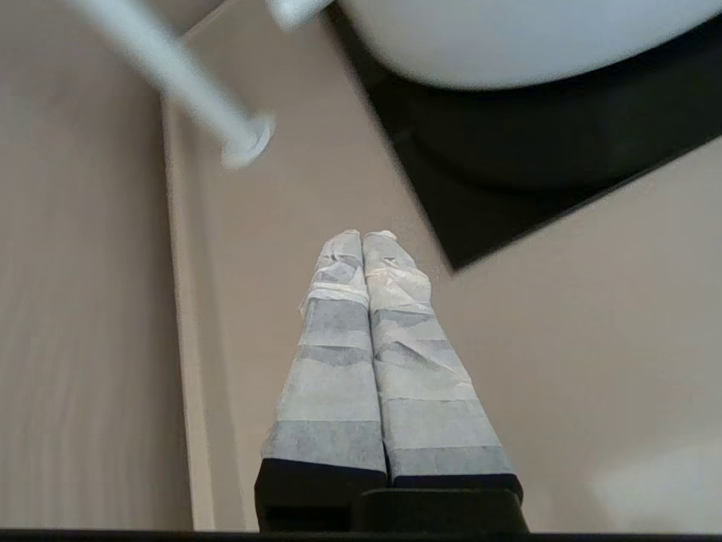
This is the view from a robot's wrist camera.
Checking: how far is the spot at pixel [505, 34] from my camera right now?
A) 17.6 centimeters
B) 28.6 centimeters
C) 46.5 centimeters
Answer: B)
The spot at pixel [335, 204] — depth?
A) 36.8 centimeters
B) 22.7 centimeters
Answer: A)
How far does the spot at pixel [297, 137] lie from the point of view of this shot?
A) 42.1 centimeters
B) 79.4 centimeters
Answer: A)
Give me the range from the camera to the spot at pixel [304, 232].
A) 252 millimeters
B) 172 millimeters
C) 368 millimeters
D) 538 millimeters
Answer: C)
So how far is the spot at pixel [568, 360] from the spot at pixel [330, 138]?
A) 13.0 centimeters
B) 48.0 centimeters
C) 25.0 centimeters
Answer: C)
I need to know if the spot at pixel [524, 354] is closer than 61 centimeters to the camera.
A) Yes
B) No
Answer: A)
